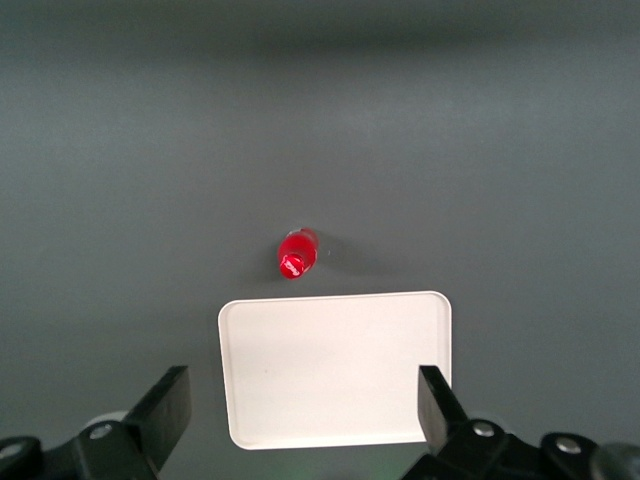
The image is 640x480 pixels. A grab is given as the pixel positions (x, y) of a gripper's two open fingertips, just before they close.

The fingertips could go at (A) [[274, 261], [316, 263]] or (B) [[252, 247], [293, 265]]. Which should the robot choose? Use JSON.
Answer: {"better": "A", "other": "finger_hits_object"}

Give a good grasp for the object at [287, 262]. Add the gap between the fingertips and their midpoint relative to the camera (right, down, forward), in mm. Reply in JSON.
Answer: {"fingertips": [[275, 248], [318, 263]], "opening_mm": 57, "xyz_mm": [-34, 20, 486]}

